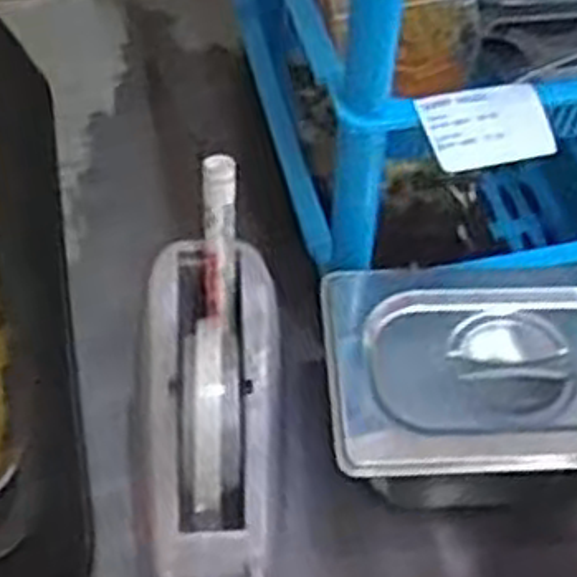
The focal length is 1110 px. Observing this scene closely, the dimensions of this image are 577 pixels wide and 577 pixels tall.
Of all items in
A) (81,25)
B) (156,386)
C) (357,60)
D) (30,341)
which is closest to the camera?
(357,60)

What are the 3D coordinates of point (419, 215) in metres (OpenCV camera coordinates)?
(0.079, -0.044, 0.666)

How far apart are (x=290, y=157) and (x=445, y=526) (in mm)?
244

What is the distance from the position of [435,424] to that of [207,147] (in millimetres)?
286

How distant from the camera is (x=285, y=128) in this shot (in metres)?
0.699

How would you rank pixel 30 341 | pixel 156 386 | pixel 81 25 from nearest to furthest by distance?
pixel 156 386
pixel 30 341
pixel 81 25

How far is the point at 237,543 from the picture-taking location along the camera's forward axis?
0.511 m

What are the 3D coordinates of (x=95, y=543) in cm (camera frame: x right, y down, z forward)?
(-9.7, 12.6, 58.2)

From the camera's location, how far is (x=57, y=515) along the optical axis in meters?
0.581

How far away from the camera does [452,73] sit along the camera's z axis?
551mm

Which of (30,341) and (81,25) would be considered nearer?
(30,341)

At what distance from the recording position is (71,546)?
0.577 m

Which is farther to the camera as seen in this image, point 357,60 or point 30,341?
point 30,341

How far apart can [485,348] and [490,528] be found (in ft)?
0.321

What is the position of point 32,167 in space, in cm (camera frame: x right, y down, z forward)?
(-16.2, -7.7, 70.6)

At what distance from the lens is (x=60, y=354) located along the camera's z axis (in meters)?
0.635

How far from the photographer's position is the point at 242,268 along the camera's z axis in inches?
22.21

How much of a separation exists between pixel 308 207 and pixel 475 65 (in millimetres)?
158

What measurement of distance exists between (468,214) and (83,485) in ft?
0.888

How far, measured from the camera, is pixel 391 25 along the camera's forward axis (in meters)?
0.463

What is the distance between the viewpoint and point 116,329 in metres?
0.652

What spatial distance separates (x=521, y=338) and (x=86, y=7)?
0.452m
